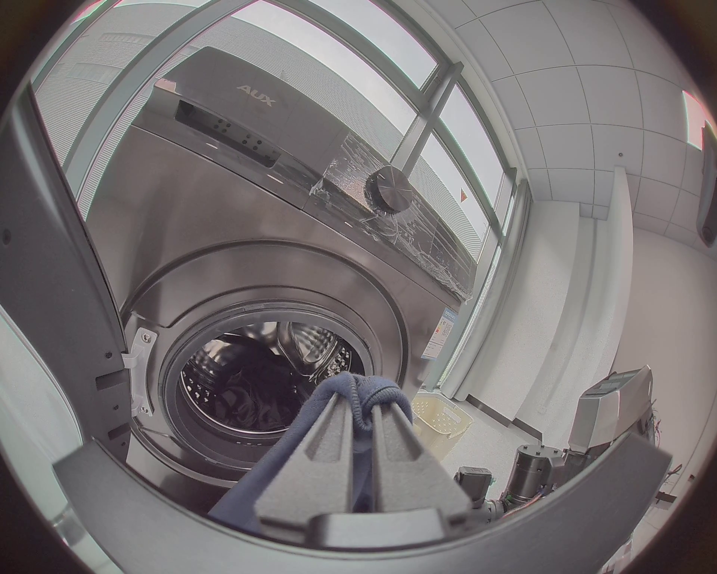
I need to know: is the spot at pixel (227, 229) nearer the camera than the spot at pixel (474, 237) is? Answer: Yes.
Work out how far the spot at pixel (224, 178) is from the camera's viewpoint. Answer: The distance between the lens and the spot at pixel (224, 178) is 0.14 m.
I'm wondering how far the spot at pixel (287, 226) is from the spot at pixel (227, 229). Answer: The straight-line distance between the spot at pixel (227, 229) and the spot at pixel (287, 226) is 0.06 m.
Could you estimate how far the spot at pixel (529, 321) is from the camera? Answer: The estimated depth of the spot at pixel (529, 321) from the camera is 1.65 m.
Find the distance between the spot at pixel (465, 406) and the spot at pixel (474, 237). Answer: Measured point to point, the spot at pixel (465, 406) and the spot at pixel (474, 237) are 1.83 m apart.
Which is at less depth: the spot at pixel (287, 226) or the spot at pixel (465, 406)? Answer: The nearer to the camera, of the spot at pixel (287, 226) and the spot at pixel (465, 406), is the spot at pixel (287, 226).
